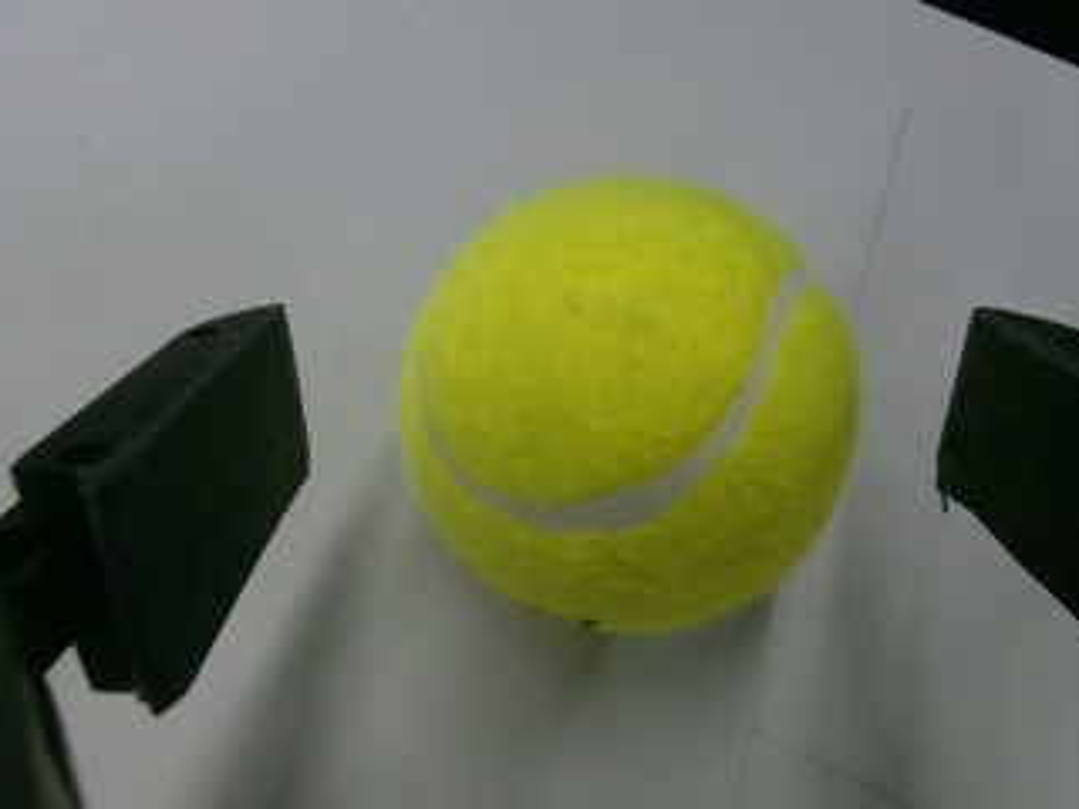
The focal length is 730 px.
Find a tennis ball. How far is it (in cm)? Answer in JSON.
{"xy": [632, 372], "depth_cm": 8.0}
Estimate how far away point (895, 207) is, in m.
0.198
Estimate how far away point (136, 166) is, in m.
0.155
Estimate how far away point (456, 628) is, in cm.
12.4
